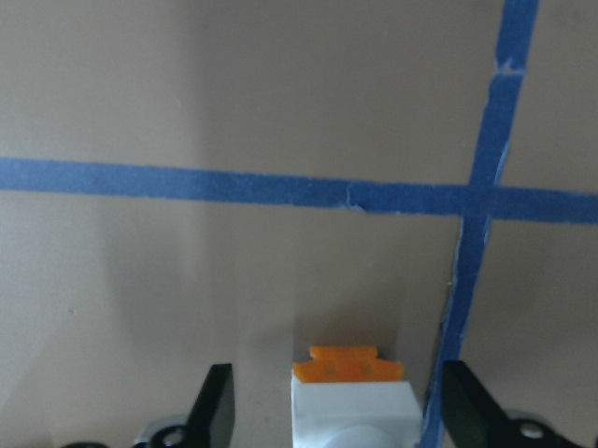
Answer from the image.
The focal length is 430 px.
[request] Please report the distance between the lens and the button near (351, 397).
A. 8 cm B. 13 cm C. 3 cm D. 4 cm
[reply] B.
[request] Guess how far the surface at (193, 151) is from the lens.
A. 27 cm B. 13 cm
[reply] B.
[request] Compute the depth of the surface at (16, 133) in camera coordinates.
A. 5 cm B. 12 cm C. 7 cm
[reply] B.
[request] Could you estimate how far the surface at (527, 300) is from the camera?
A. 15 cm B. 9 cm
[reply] A.
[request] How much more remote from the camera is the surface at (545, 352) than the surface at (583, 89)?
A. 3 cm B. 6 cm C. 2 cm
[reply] A.
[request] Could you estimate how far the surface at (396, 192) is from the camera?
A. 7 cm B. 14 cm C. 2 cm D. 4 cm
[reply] B.
